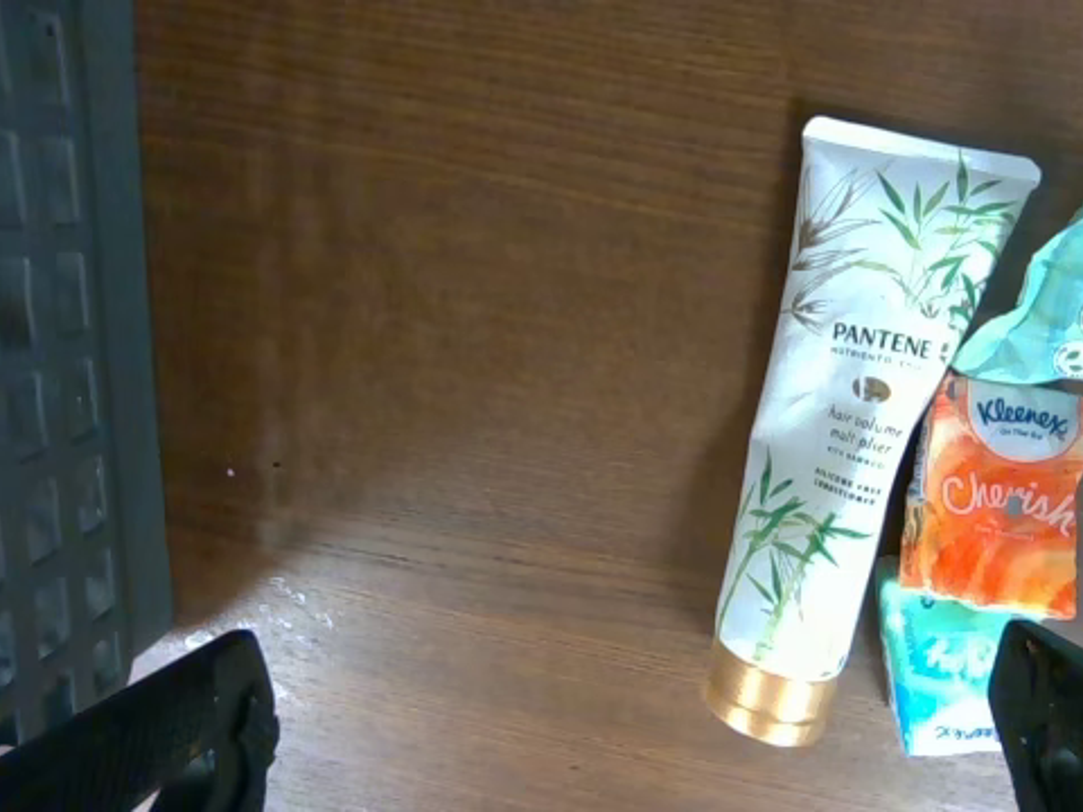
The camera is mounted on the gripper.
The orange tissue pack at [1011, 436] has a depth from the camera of 23.9 centimeters.
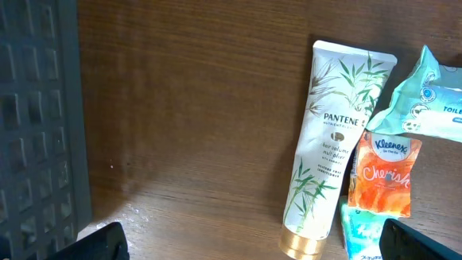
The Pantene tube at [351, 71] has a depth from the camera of 23.4 centimeters.
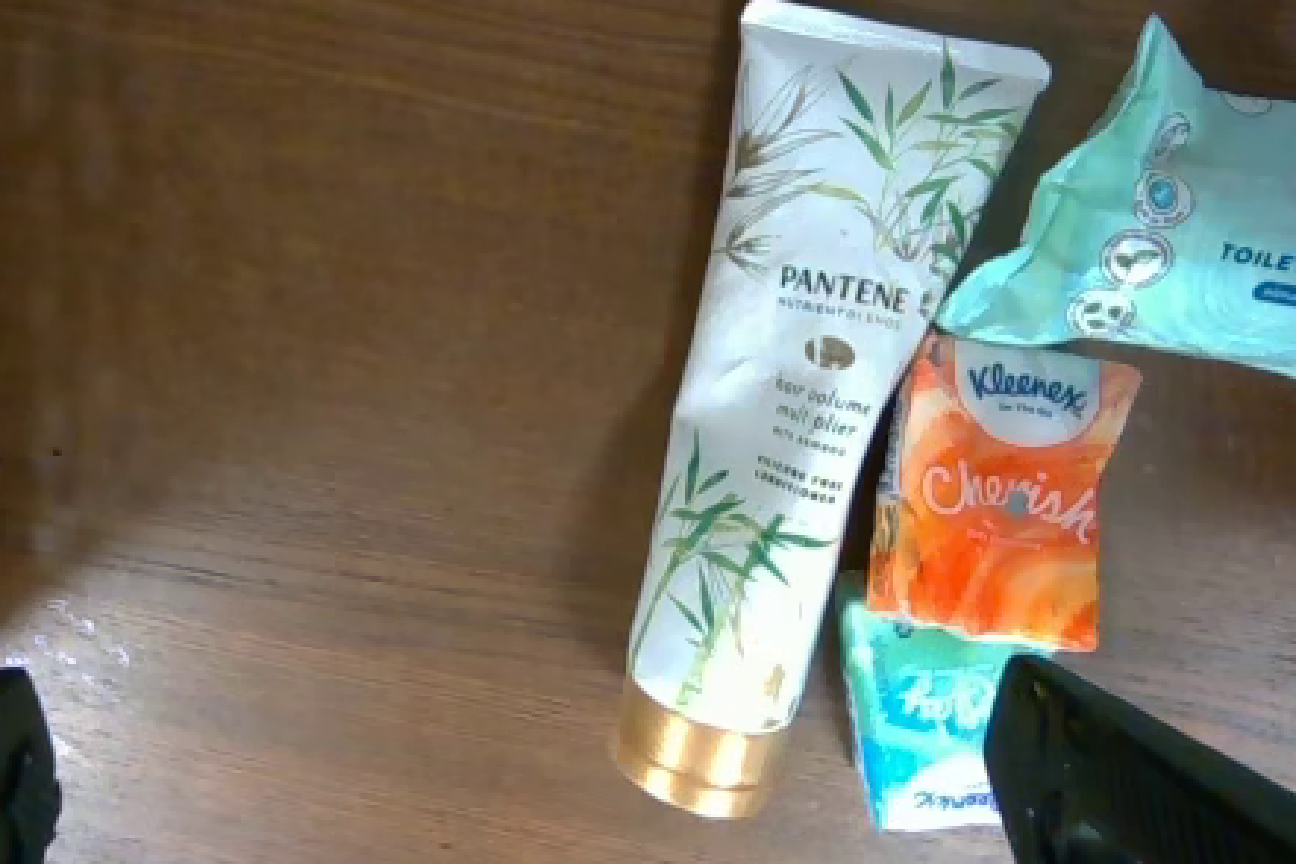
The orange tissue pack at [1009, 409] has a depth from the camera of 23.9 centimeters.
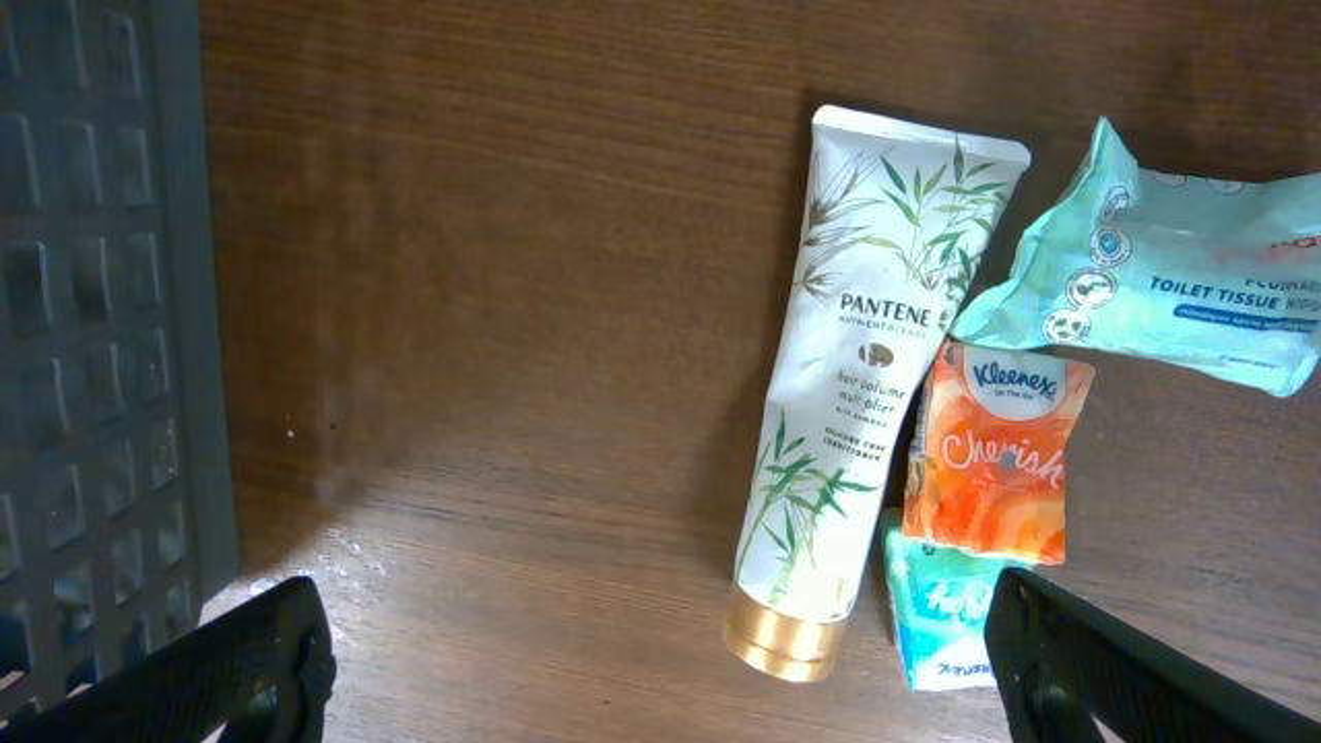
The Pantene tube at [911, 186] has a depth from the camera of 23.4 centimeters.
